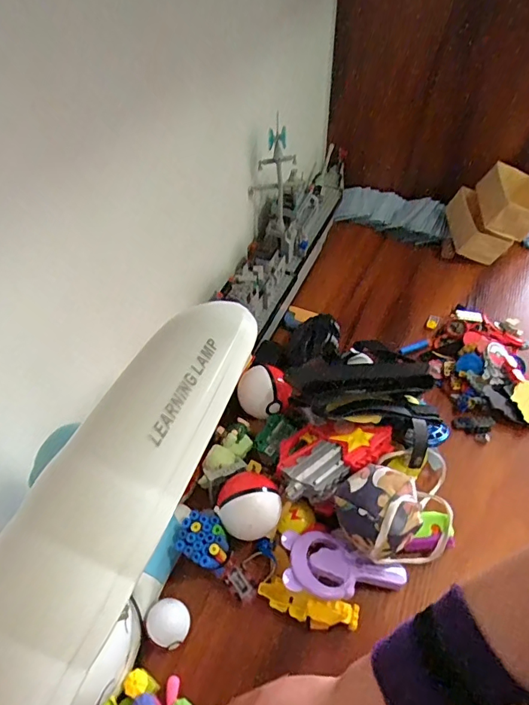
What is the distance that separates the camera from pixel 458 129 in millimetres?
822

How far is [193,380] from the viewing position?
224 mm

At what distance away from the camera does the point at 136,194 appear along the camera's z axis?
80.0 cm

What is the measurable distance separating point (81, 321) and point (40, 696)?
742 millimetres

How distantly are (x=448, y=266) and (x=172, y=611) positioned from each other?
2.538 feet

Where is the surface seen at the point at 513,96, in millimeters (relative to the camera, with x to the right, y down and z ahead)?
(352, -362, 661)

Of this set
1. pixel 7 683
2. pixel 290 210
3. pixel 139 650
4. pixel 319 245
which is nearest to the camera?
pixel 7 683

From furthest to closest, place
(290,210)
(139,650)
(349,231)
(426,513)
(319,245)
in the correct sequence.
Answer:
(349,231)
(319,245)
(290,210)
(426,513)
(139,650)

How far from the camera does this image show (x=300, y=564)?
0.511m

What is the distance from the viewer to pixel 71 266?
830mm

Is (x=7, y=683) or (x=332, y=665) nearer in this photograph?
(x=7, y=683)

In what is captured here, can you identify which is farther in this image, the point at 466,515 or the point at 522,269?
the point at 522,269

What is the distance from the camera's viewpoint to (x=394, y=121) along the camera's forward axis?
0.891 m

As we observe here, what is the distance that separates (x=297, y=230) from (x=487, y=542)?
21.71 inches

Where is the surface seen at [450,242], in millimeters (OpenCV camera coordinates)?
(360, -213, 907)

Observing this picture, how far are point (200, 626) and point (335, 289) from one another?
75.6cm

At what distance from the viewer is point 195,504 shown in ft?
1.996

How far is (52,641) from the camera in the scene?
179 mm

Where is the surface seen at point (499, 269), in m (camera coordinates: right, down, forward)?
(0.454, -0.162, 0.905)

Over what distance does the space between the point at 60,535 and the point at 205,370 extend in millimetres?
94

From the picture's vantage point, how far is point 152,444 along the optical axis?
0.685 feet

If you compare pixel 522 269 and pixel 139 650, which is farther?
pixel 522 269

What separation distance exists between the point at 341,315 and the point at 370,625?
716 millimetres
